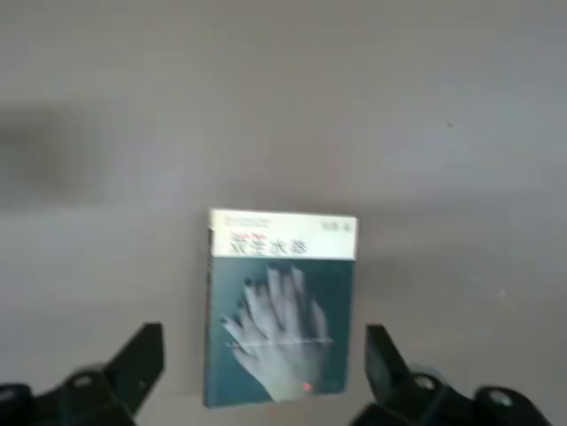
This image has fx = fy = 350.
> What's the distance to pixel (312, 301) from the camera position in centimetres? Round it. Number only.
39
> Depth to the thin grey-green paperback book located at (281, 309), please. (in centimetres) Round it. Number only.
39
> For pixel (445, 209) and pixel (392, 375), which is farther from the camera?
pixel (445, 209)
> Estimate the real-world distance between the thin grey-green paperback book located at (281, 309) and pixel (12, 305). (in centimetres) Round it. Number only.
30
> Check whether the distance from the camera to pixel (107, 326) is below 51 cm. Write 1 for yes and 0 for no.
1
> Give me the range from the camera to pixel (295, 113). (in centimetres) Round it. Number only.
40
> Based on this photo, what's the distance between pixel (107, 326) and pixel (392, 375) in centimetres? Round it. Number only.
38
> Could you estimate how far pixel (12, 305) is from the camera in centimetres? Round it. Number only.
38
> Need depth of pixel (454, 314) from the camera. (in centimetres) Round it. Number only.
43
